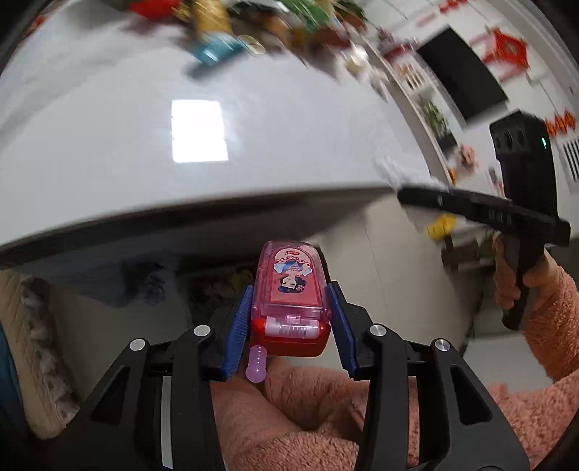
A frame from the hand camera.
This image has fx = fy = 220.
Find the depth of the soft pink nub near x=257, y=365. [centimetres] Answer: 8.8cm
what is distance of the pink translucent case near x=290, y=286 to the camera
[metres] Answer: 0.110m
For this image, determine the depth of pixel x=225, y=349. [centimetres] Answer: 6.9cm
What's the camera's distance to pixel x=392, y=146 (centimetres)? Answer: 34.4cm
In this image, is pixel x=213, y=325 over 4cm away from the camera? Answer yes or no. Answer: Yes
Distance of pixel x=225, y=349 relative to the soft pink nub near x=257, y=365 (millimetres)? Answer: 28mm
